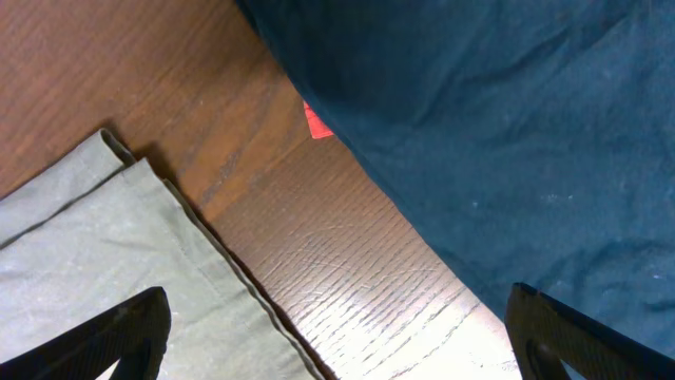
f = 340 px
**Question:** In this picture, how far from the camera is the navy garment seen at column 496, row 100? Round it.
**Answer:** 20 centimetres

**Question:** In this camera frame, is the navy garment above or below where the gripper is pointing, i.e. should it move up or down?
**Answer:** up

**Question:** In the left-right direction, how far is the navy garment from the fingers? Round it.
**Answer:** right: 10 centimetres

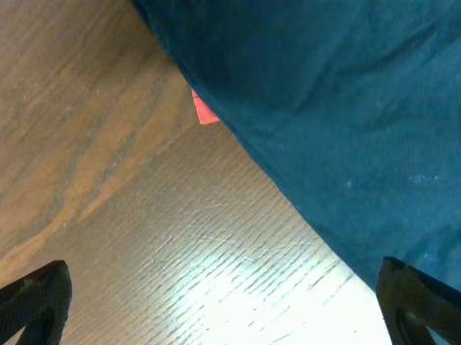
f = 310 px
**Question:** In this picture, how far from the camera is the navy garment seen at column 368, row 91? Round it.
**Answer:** 20 centimetres

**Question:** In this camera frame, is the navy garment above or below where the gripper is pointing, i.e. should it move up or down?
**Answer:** up

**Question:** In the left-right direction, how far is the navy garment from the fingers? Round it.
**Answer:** right: 9 centimetres

